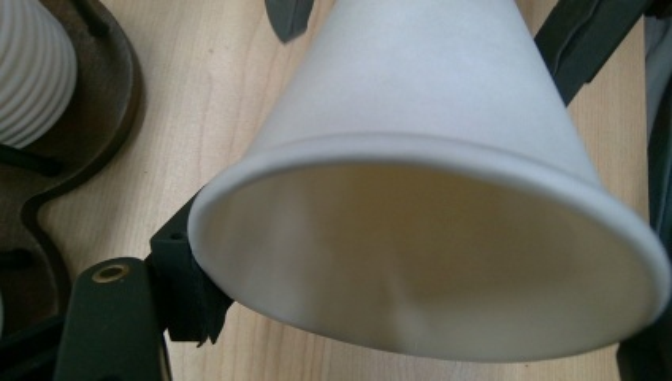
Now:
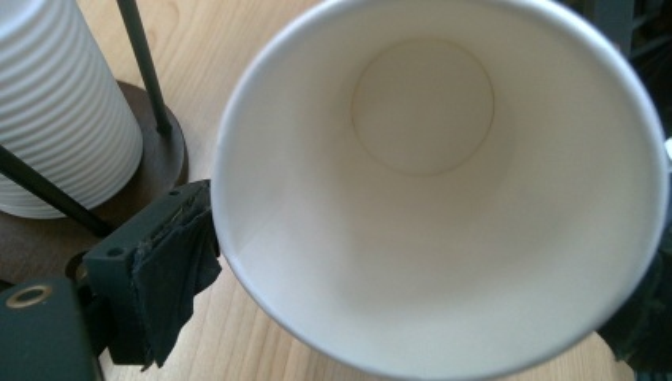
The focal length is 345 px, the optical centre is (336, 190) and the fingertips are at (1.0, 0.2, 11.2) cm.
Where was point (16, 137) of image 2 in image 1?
out of view
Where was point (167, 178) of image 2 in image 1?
[117, 95]
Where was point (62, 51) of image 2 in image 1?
out of view
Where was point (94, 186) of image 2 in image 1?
[20, 117]
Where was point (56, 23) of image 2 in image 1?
out of view
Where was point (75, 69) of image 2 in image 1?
out of view
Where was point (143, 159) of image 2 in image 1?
[80, 75]
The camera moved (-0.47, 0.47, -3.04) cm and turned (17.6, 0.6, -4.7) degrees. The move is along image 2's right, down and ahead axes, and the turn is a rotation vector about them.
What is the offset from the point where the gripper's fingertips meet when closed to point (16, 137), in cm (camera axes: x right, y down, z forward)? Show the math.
In image 1: out of view, so can't triangulate
Estimated depth ≈ 11.7 cm
Right of the camera = (x - centre x) × depth / focal length = (16 - 336) × 11.7 / 345 = -10.9 cm
Down from the camera = (y - centre y) × depth / focal length = (137 - 190) × 11.7 / 345 = -1.8 cm
Offset = (right, down, depth) - fingertips = (-10.9, -1.8, 11.7) - (1.0, 0.2, 11.2) = (-11.9, -2.0, 0.5) cm
Between the fingers? no
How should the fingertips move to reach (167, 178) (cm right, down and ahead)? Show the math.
In image 1: (117, 95)
Lens distortion: small
Without the rotation = (117, 95) rotated by (-17.6, -0.6, 4.7) degrees = (125, 186)
Parallax in x = 125 - 167 = -42 px
Pixels from centre = 125 - 336 = -211 px
Depth = (focal length × move right - pixels from centre × move ahead) / parallax = (345 × (-0.47) - (-211) × (-3.04)) / (-42) = (-162.15 - 641.44) / (-42) = -803.59 / (-42) = 19.1 cm
Right of the camera = (x - centre x) × depth / focal length = (167 - 336) × 19.1 / 345 = -9.4 cm
Down from the camera = (y - centre y) × depth / focal length = (178 - 190) × 19.1 / 345 = -0.7 cm
Offset = (right, down, depth) - fingertips = (-9.4, -0.7, 19.1) - (1.0, 0.2, 11.2) = (-10.4, -0.9, 7.9) cm
Between the fingers? no
